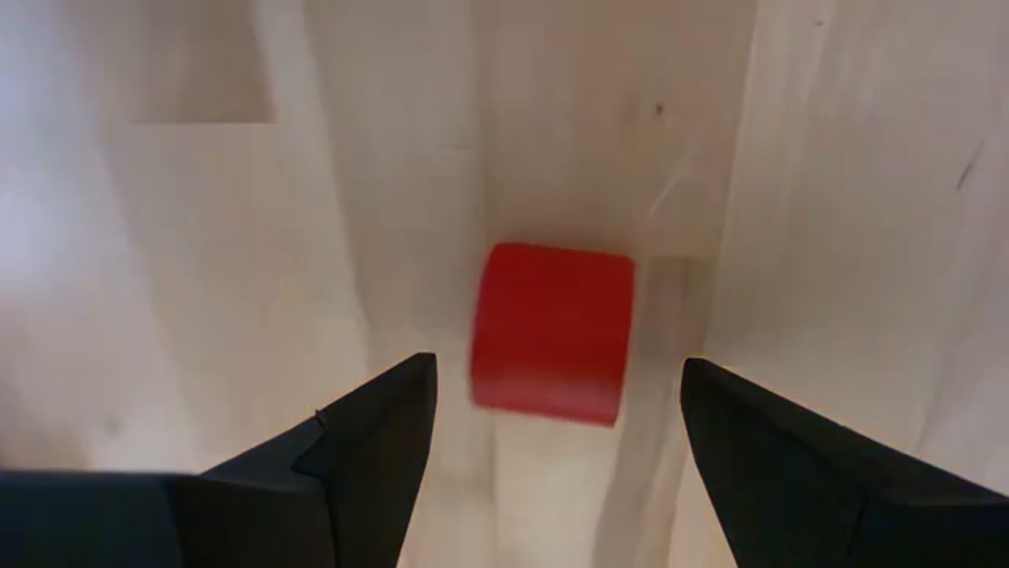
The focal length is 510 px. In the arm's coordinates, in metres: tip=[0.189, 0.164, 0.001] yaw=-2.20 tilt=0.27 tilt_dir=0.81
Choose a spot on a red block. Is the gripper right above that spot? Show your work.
Red block: pixel (551, 330)
Where the gripper would land: (556, 376)
Error right in the image ≈ 0.000 m
Error up in the image ≈ 0.014 m
Image right, in the arm's axes = (cos(yaw), sin(yaw)) = (cos(-2.20), sin(-2.20)) = (-0.589, -0.808)
Image up, in the arm's axes = (-sin(yaw), cos(yaw)) = (0.808, -0.589)
Move = error right × image right + error up × image up = 0.000 × (-0.589, -0.808) + 0.014 × (0.808, -0.589) = (0.011, -0.008) m
New position = tip + move = (0.189, 0.164) + (0.011, -0.008) = (0.200, 0.156) m
Length of the move = √(0.011² + (-0.008)²) = 0.014 m
Lined up (within 0.02 m)? 0.014 < 0.02, so yes
